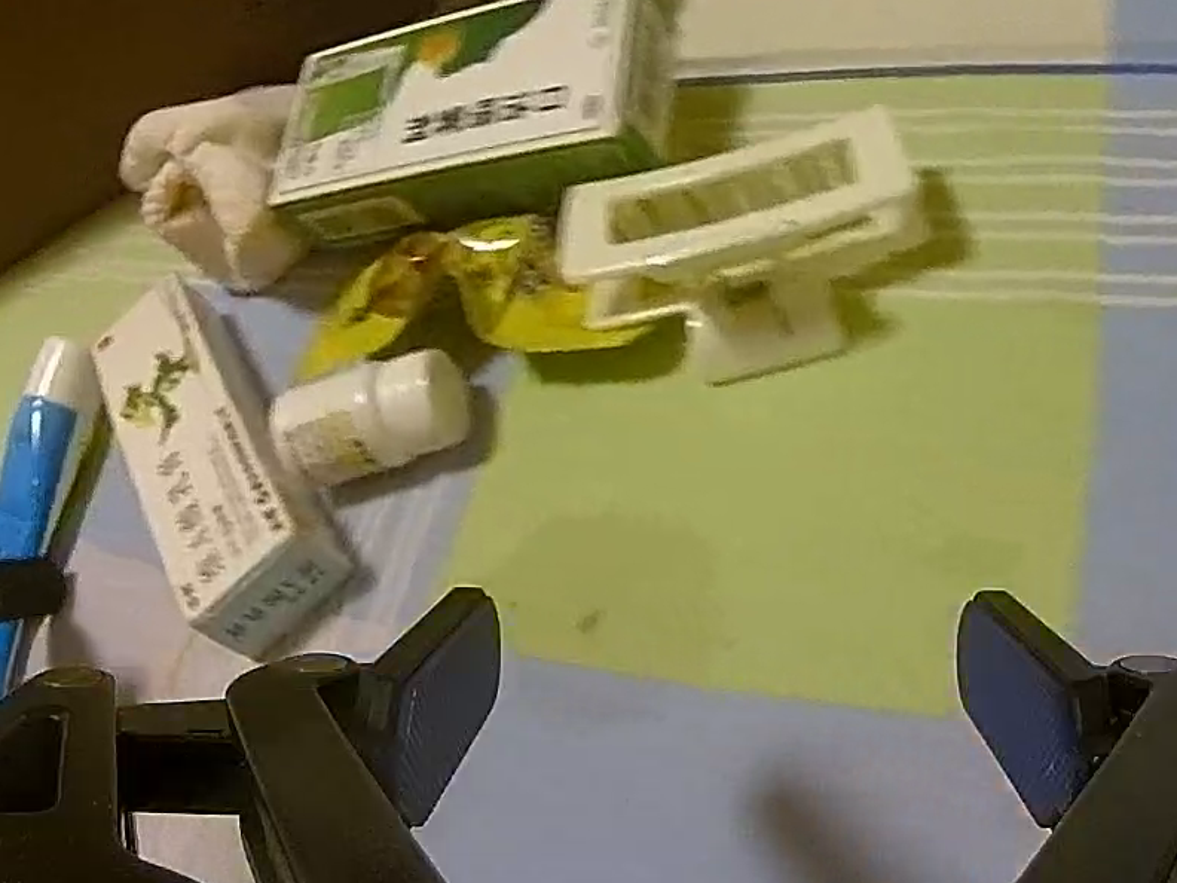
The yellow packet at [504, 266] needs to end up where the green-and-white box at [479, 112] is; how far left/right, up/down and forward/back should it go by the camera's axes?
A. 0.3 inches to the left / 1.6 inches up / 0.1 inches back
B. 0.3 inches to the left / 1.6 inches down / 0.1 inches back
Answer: A. 0.3 inches to the left / 1.6 inches up / 0.1 inches back
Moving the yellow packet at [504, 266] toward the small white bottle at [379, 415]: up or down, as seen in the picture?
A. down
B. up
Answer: A. down
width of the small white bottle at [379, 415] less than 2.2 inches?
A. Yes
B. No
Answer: A. Yes
